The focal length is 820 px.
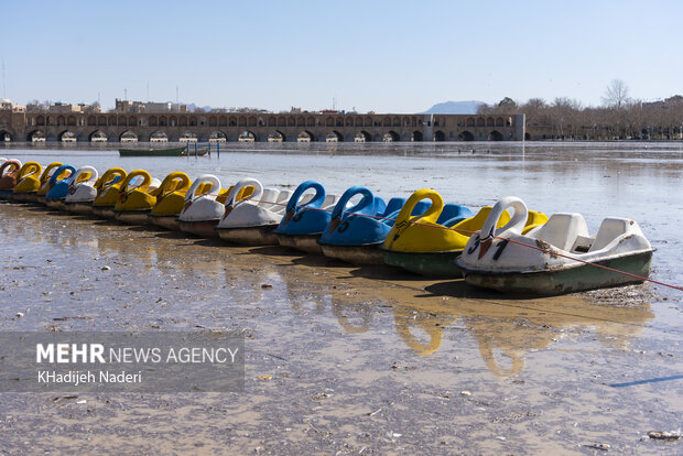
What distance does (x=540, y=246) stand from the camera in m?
7.07

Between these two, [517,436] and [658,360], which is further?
[658,360]

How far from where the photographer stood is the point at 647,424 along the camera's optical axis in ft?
13.6

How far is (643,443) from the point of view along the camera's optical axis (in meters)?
3.91

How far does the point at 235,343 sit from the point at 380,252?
340 cm

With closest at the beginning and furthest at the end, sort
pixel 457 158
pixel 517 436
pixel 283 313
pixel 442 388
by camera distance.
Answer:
pixel 517 436
pixel 442 388
pixel 283 313
pixel 457 158

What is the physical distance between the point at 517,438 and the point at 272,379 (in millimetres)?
1526

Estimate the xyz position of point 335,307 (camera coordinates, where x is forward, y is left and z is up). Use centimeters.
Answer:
(677, 5, -66)

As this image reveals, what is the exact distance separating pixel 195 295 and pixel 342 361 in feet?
7.87

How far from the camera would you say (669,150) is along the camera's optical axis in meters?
67.6

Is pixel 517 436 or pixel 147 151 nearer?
pixel 517 436

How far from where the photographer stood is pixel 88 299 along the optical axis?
698cm

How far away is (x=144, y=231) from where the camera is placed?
11992 mm

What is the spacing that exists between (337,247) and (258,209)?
1.88 meters

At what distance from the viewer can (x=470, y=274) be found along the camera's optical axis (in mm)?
7238

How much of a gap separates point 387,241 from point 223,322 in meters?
2.62

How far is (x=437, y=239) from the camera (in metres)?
8.06

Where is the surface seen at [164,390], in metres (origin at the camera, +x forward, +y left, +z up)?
(4.63, 0.99, -0.91)

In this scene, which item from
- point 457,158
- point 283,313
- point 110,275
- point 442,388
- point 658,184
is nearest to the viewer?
point 442,388

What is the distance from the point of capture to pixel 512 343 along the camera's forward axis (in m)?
5.65

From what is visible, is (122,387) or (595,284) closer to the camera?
(122,387)

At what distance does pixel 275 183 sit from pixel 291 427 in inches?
852

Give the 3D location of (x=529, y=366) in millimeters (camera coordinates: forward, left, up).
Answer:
(5105, -1163, -856)
